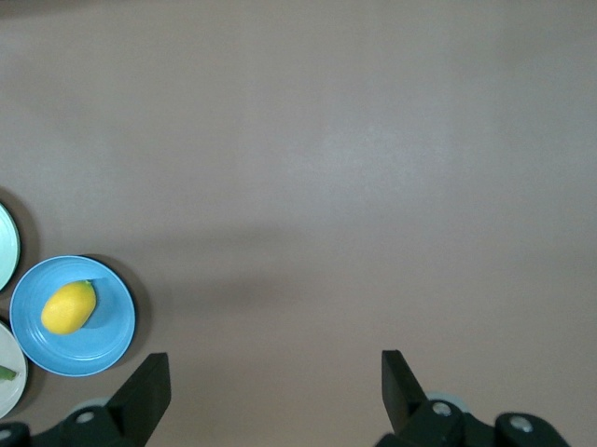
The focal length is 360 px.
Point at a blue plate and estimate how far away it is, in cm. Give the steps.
Pixel: (104, 326)
Edge pixels: (9, 316), (135, 316)
Size in the image = 135 − 9 = 126 px
Physical size ≈ 20.1 cm
Depth = focal length × physical size ÷ size in the image = 360 × 20.1 ÷ 126 = 57.4 cm
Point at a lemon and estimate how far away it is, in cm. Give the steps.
Pixel: (67, 306)
Edge pixels: (54, 293), (86, 321)
Size in the image = √((86 − 54)² + (321 − 293)²) = 43 px
Physical size ≈ 6.3 cm
Depth = focal length × physical size ÷ size in the image = 360 × 6.3 ÷ 43 = 52.7 cm
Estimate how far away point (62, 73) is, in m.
0.553
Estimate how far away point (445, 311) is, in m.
0.582
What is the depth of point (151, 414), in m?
0.131
